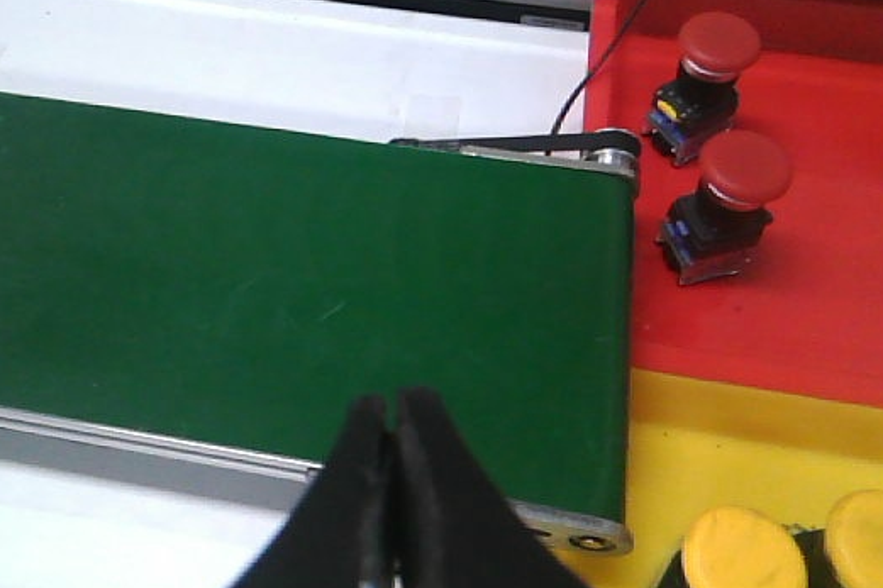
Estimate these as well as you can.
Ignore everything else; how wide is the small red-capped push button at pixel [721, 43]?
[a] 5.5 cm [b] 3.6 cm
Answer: b
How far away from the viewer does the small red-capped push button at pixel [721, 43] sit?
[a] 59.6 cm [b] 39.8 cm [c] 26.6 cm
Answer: b
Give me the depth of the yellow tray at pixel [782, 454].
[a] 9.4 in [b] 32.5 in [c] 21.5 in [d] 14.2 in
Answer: d
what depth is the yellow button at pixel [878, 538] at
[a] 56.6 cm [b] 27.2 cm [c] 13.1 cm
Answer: b
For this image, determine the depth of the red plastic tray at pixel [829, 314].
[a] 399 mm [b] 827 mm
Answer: a
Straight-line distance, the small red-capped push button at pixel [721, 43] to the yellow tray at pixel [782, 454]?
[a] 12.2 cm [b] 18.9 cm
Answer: b
